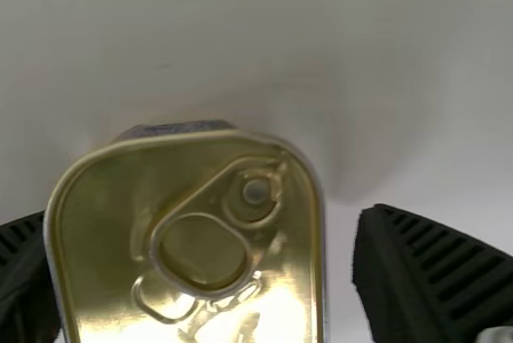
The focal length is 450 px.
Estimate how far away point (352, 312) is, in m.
0.156
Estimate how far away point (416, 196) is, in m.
0.149
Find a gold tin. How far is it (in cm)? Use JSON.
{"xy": [183, 230], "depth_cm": 9.4}
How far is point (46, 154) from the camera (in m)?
0.125
